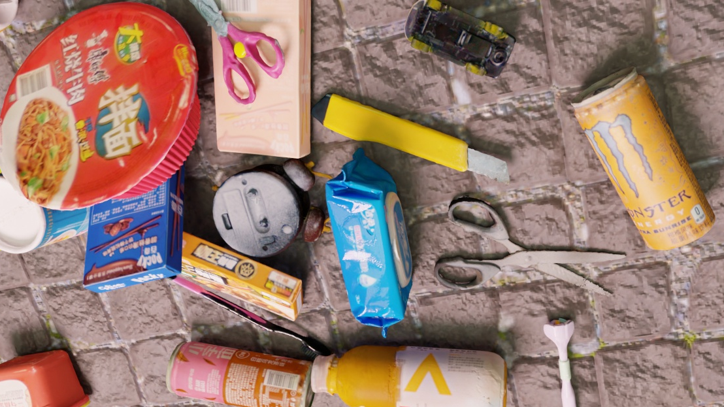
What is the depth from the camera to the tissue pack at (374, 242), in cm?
53.6
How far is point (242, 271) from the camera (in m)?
0.57
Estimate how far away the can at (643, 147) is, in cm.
49.4
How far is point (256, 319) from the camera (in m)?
0.61
